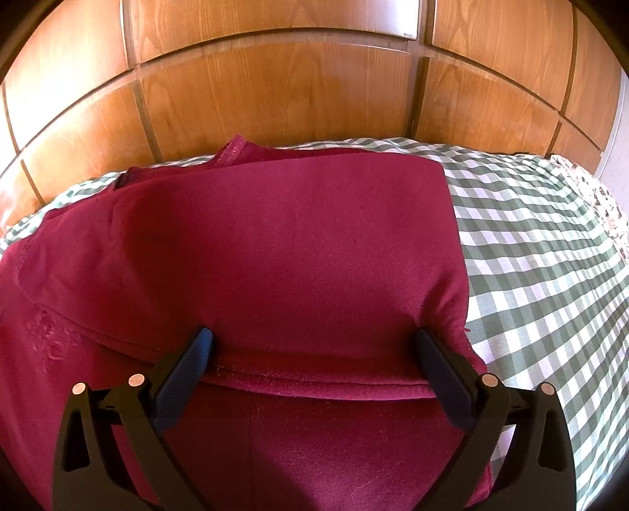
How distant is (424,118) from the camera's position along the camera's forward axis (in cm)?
29.1

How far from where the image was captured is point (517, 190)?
212 millimetres

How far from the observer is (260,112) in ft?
0.910

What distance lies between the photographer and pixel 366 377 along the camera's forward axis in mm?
91

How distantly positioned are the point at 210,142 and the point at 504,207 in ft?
1.257

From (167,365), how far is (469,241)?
0.665 feet

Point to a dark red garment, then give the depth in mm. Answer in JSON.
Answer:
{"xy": [274, 244], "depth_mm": 114}

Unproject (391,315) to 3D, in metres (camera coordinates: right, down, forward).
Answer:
(0.035, 0.023, 0.104)

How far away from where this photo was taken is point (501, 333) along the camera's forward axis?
0.114m

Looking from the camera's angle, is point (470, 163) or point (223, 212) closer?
point (223, 212)

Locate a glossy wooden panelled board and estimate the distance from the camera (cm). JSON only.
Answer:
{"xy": [274, 90], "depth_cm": 25.6}

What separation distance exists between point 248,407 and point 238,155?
173mm

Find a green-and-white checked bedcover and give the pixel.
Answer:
[530, 256]

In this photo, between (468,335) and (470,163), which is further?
(470,163)

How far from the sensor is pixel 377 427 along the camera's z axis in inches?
3.23

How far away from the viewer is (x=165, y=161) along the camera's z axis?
1.002 feet

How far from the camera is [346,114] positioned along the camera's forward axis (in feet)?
0.952

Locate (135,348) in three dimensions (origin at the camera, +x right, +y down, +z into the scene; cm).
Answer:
(-9.3, 4.4, 9.6)

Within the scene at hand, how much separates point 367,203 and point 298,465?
126mm
